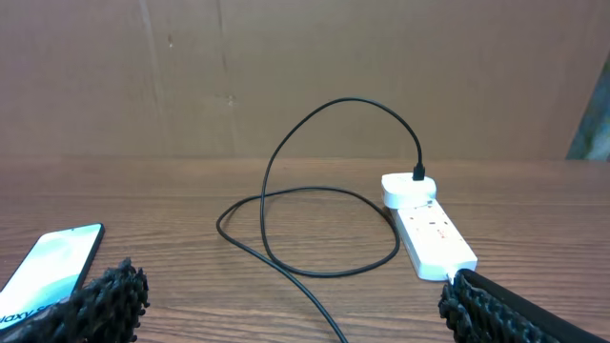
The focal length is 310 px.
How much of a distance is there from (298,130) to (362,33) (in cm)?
21.3

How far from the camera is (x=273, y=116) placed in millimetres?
619

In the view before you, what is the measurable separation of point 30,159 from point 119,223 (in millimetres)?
409

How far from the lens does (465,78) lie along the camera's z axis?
569 mm

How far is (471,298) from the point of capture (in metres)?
0.085

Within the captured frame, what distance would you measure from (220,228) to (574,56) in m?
0.666

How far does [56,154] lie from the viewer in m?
0.679

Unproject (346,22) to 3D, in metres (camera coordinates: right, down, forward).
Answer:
(0.078, -0.260, 0.542)

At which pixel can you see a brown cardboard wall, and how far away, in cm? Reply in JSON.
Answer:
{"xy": [305, 66], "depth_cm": 57.6}

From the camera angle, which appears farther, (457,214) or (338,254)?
(457,214)

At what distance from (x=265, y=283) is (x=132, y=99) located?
49.2cm

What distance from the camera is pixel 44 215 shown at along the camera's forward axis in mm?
467

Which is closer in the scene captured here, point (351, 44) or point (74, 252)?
point (74, 252)

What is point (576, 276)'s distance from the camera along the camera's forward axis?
0.334m

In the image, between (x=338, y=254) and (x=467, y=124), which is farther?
(x=467, y=124)

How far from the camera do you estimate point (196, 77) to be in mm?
595

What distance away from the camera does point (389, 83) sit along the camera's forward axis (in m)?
0.581

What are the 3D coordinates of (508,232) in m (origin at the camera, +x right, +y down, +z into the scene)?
(0.274, 0.082, 0.407)

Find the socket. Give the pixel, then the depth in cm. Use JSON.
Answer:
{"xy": [436, 238], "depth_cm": 35.7}
